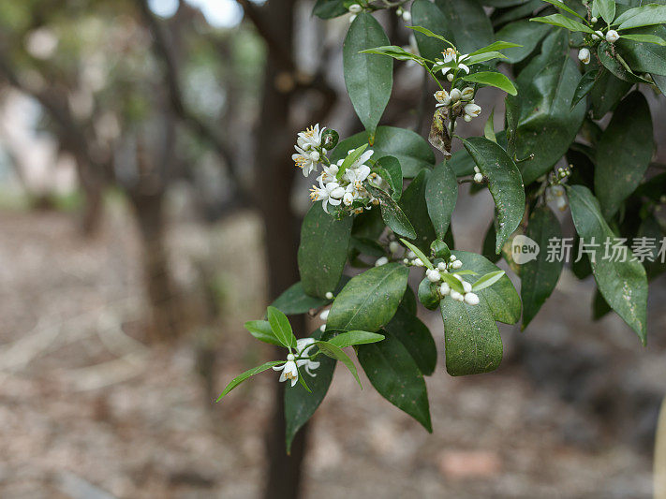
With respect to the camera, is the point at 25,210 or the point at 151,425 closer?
the point at 151,425

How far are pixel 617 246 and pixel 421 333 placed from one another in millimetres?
163

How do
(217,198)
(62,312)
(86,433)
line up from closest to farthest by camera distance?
1. (86,433)
2. (62,312)
3. (217,198)

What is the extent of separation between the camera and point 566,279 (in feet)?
7.92

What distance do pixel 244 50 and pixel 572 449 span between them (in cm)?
474

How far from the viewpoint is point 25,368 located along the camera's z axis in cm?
256

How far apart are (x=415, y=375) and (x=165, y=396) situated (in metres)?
2.10

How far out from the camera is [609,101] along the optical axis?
0.42 meters

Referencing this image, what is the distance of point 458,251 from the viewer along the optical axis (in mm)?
409

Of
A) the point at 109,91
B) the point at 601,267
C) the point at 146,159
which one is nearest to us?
the point at 601,267

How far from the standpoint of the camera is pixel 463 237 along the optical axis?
291 centimetres

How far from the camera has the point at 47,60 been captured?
3.55 m

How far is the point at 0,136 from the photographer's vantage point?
19.0 ft

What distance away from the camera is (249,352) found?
2.42 m

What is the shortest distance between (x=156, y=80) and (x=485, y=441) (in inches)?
80.4

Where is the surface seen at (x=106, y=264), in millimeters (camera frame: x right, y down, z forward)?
(-1634, 108, 4349)

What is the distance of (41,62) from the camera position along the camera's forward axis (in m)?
3.36

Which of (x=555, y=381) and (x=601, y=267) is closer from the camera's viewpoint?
(x=601, y=267)

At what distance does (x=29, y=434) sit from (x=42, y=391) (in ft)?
1.18

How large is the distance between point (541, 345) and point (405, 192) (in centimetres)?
211

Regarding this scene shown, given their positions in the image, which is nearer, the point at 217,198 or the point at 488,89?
the point at 488,89

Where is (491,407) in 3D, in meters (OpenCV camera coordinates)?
(0.60, 0.60, 2.27)

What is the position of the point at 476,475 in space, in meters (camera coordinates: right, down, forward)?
(0.45, 0.71, 1.86)
